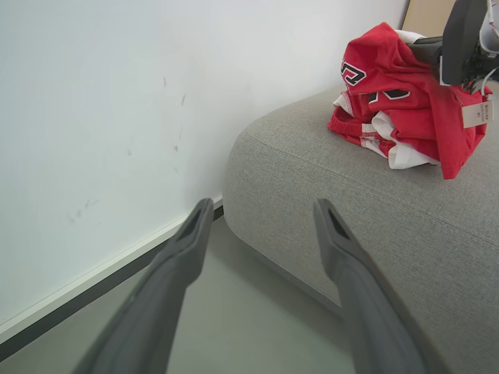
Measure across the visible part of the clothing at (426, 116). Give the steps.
Actual size: about 20.4 cm
Endpoints: (341, 64), (476, 147)
Apparent size = sqrt((476 - 341)^2 + (147 - 64)^2) = 158 px
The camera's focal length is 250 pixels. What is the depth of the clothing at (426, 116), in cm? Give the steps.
Depth = focal length * actual size / apparent size = 250 * 20.4 / 158 = 32.3 cm
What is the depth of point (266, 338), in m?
0.470
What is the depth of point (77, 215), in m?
0.399
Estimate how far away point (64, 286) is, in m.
0.428
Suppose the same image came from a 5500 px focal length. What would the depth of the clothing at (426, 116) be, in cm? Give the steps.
Depth = focal length * actual size / apparent size = 5500 * 20.4 / 158 = 710.1 cm
